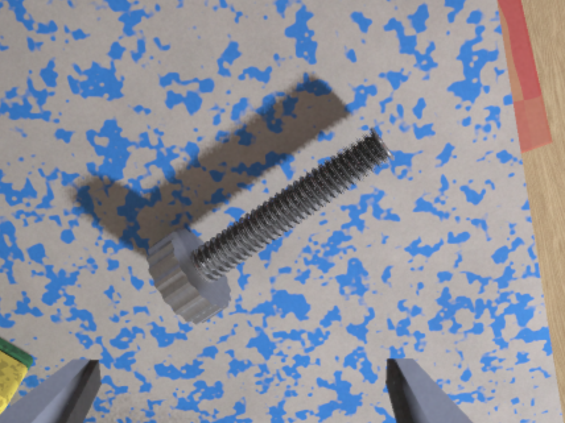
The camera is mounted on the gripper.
> Give me the range from the camera to the surface at column 296, row 343. Use centimeters. A rough figure will do.
about 27 cm
> between the bolt at column 203, row 266 and the surface at column 452, row 338 which is further from camera
the surface at column 452, row 338
> Does the surface at column 471, row 157 sit beyond the 50 cm mark from the camera? (Y/N)
N
